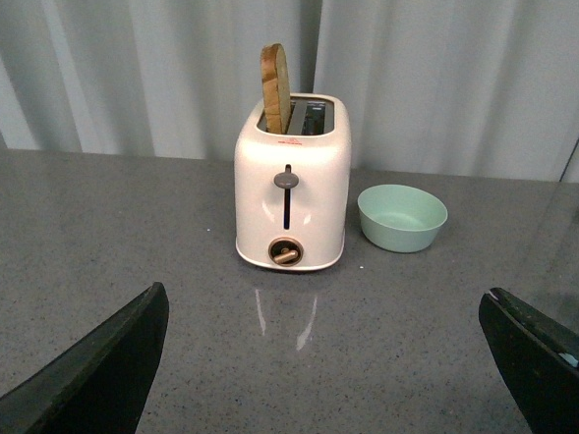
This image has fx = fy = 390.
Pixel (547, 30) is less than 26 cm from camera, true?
no
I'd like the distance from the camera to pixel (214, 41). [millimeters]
Around 657 mm.
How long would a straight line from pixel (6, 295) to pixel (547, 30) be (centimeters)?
Around 81.5 cm, point to point.
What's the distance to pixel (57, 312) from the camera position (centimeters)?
41.4 cm.
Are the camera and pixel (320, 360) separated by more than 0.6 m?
no
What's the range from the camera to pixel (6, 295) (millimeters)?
437 mm or so.
